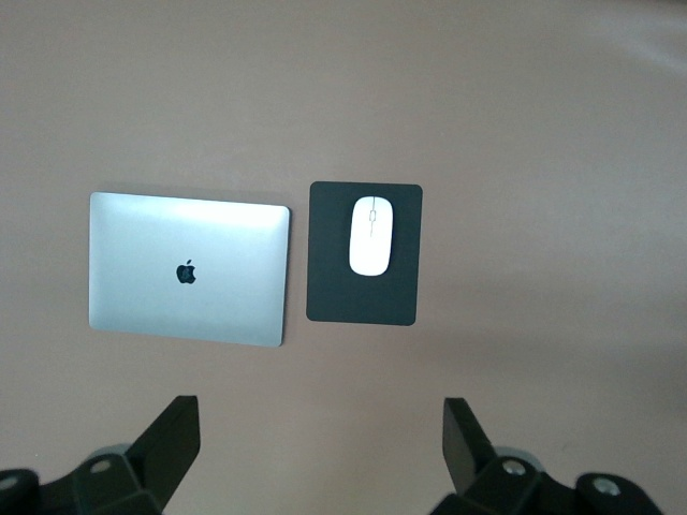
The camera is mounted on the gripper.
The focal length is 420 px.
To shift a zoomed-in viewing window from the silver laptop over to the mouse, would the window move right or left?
right
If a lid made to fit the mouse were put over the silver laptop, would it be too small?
yes
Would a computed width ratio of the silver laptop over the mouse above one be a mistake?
no
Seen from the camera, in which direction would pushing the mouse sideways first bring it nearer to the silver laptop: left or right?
left
